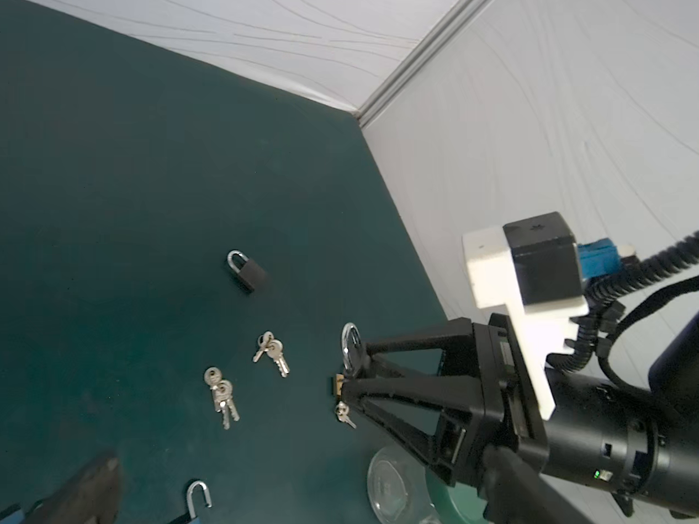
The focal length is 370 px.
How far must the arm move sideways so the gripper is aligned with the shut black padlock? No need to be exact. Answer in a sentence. The side offset from the fingertips to the shut black padlock works out to 2 inches left.
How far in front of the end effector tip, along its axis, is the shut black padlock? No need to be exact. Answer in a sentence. The remaining forward travel before the fingers are even with the shut black padlock is 13 inches.
